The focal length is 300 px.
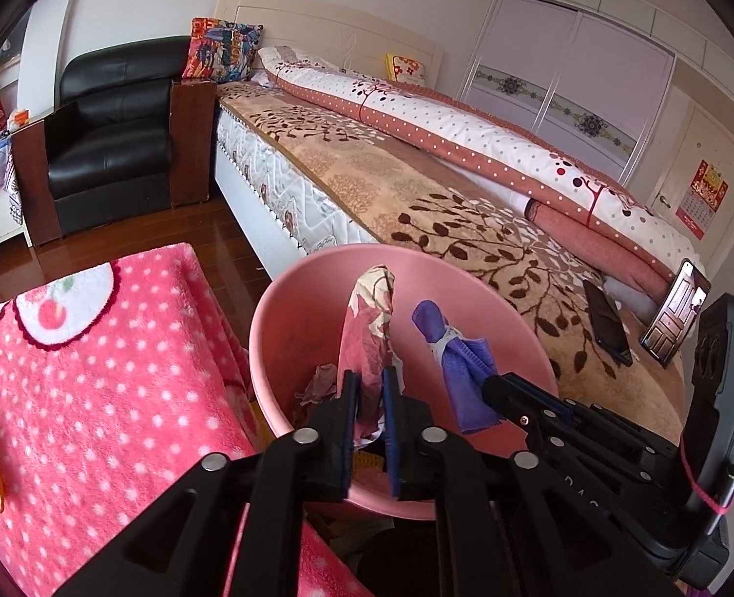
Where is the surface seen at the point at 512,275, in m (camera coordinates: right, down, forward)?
(0.176, -0.028, 0.332)

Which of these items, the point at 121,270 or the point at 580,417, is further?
the point at 121,270

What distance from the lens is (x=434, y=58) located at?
5.957 ft

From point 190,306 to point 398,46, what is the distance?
2313 mm

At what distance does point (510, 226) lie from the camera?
41.0 cm

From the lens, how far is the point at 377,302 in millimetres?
131

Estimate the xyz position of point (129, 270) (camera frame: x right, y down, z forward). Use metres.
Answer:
(-0.192, -0.023, 0.187)

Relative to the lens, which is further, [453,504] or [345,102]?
[345,102]

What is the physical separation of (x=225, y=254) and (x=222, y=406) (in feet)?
3.047

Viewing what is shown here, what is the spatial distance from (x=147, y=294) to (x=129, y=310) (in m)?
0.019

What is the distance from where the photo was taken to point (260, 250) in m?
0.810

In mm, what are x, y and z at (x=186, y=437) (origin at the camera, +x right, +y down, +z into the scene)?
(-99, 76, 130)

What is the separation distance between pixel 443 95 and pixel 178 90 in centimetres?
158.3

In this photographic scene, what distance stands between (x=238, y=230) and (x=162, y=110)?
30.55 inches

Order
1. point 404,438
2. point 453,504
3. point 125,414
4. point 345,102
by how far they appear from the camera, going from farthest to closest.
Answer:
point 345,102 > point 125,414 > point 404,438 > point 453,504

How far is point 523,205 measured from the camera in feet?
1.563

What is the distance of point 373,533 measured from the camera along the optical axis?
15.51 inches

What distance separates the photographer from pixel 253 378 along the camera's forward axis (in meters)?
0.140

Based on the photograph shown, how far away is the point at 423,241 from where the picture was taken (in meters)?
0.360

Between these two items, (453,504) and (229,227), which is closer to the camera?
(453,504)

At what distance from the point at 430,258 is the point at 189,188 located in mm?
1181

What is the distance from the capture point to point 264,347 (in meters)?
0.160

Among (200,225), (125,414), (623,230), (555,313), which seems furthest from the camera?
(200,225)
